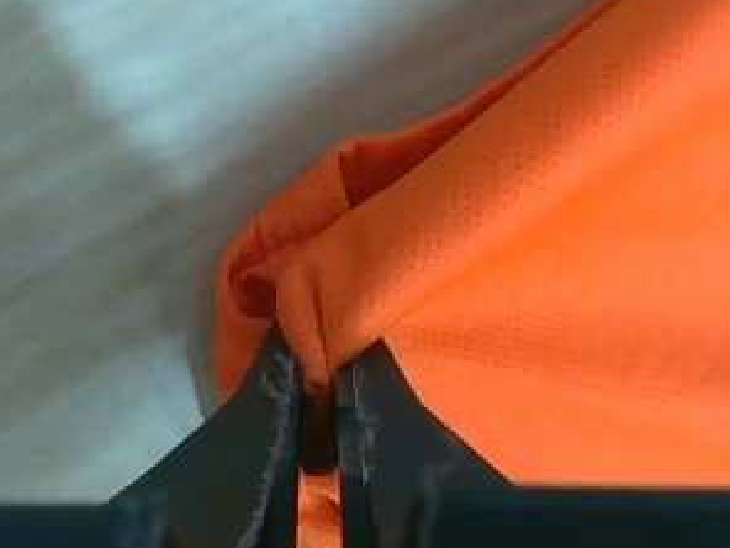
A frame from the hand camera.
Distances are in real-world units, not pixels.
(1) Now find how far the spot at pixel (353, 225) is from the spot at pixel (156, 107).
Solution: 3.6 centimeters
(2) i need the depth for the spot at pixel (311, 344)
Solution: 12.8 centimeters
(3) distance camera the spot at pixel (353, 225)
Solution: 13.5 centimeters
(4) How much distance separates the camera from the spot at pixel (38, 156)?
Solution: 13.8 centimeters
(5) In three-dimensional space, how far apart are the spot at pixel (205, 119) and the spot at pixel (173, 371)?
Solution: 4.2 centimeters
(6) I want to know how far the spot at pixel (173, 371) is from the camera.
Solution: 16.0 centimeters
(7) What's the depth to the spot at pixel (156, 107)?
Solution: 14.4 centimeters
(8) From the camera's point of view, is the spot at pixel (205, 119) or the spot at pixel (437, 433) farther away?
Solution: The spot at pixel (205, 119)
